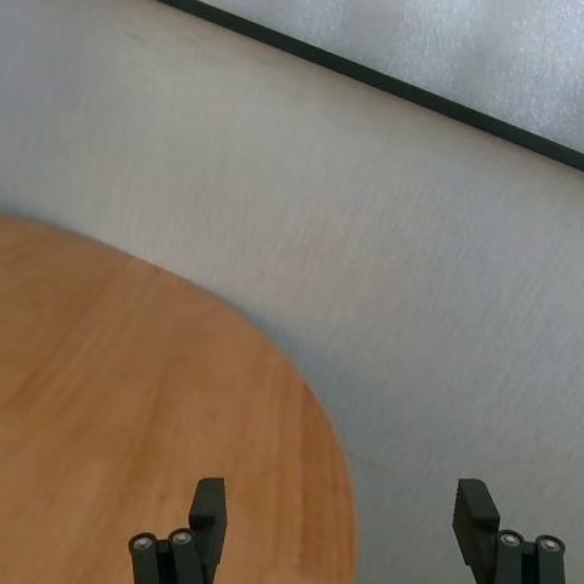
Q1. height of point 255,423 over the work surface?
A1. about 0.0 centimetres

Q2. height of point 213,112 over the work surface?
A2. about 16.6 centimetres

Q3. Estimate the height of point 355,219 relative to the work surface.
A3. about 12.5 centimetres

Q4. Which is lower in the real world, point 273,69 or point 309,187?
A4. point 309,187

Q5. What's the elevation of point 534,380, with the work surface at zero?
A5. about 4.9 centimetres

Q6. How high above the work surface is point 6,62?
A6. about 13.8 centimetres

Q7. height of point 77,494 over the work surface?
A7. about 0.0 centimetres

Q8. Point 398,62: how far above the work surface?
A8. about 25.9 centimetres

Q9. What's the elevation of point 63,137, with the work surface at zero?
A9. about 8.9 centimetres

